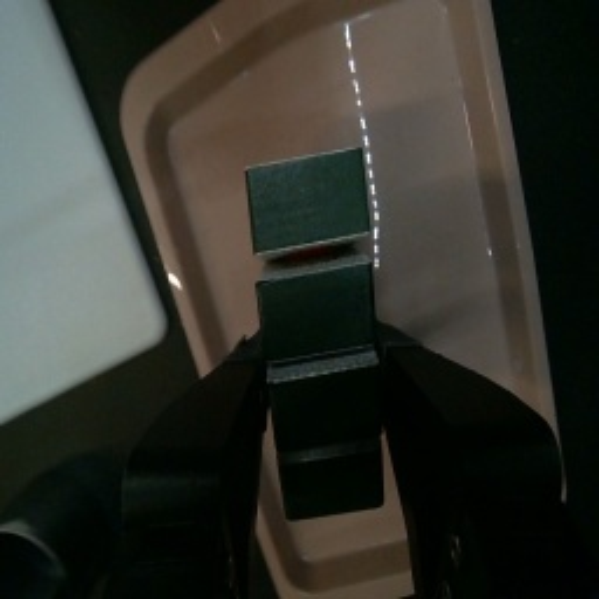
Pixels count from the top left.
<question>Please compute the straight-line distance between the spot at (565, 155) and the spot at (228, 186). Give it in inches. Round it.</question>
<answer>6 inches</answer>
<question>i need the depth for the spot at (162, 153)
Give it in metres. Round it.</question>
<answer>0.16 metres</answer>
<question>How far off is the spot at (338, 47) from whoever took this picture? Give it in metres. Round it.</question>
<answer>0.15 metres</answer>
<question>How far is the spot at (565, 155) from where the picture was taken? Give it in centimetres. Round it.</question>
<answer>16 centimetres</answer>
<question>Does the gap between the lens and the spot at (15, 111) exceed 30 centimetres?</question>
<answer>no</answer>
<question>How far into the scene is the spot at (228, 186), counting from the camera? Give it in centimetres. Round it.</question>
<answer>16 centimetres</answer>
